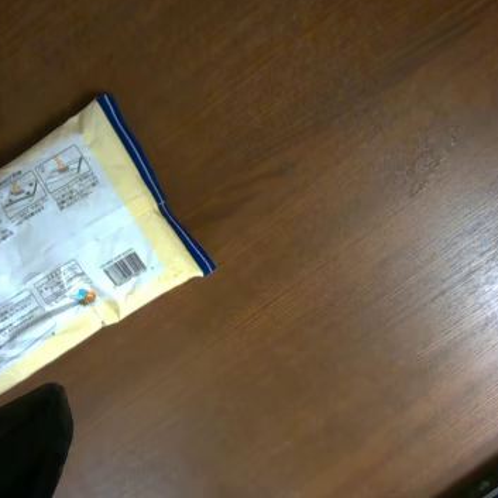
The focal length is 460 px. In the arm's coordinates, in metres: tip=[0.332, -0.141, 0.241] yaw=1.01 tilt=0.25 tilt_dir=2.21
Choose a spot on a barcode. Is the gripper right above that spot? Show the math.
Barcode: at (126, 267)
Going straight down, the gripper lands at: (259, 225)
Offset right in the picture ≈ -0.091 m
Offset up in the picture ≈ -0.023 m
Picture right, in the arm's axes = (cos(yaw), sin(yaw)) = (cos(1.01), sin(1.01)) = (0.532, 0.847)
Picture up, in the arm's axes = (-sin(yaw), cos(yaw)) = (-0.847, 0.532)
Move = offset right × picture right + offset up × picture up = -0.091 × (0.532, 0.847) + (-0.023) × (-0.847, 0.532) = (-0.029, -0.089) m
Target = tip + move = (0.332, -0.141) + (-0.029, -0.089) = (0.303, -0.230) m
Distance to move = √((-0.029)² + (-0.089)²) = 0.094 m
Lined up (within 0.02 m)? 0.094 ≥ 0.02, so no
